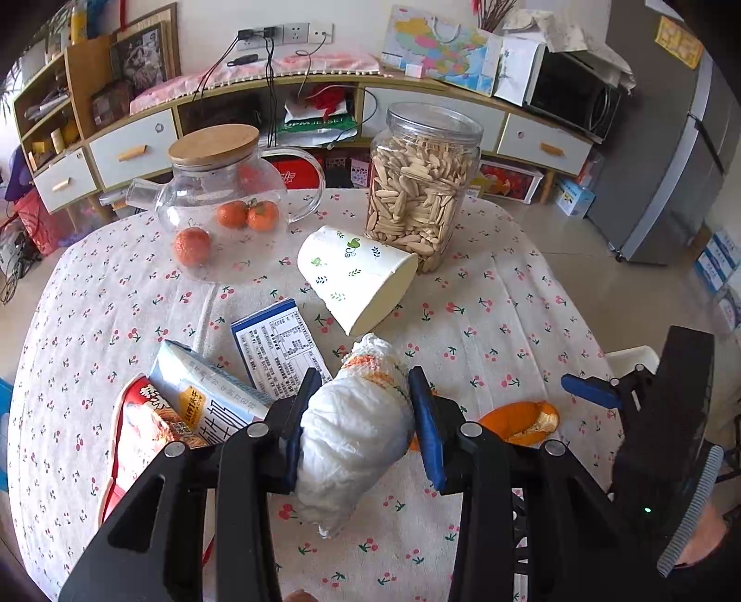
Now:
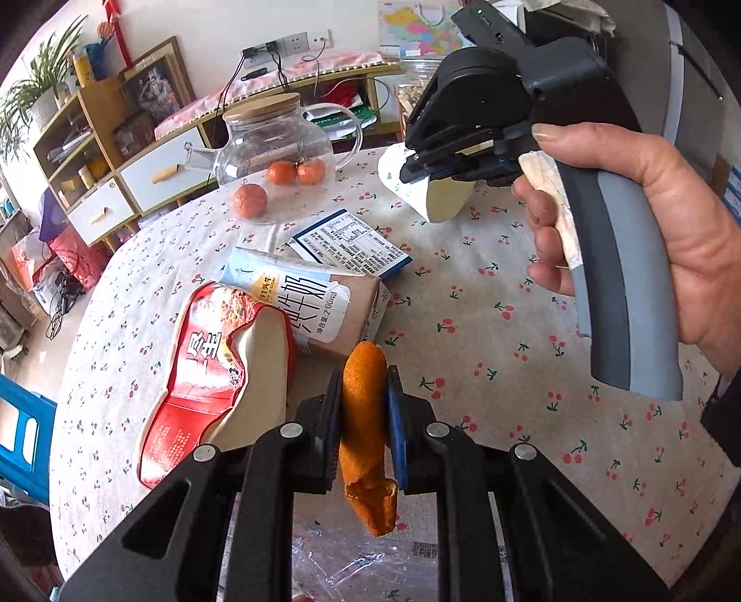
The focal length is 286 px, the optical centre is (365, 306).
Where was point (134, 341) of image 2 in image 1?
[76, 388]
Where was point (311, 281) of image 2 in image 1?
[235, 415]
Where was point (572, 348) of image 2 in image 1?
hidden
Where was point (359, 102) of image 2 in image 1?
[344, 110]
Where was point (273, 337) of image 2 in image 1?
hidden
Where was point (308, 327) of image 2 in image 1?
hidden
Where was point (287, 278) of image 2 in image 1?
[213, 402]
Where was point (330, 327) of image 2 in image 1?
hidden
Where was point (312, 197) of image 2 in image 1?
[258, 251]
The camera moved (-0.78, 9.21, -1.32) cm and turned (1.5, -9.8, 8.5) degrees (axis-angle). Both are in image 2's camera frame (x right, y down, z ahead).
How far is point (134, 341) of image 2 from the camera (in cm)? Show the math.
In image 1: (76, 388)
Lens distortion: too large to triangulate
Depth ≈ 22.2 cm
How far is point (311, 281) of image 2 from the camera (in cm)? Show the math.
In image 1: (235, 415)
Lens distortion: too large to triangulate
Depth ≈ 16.9 cm
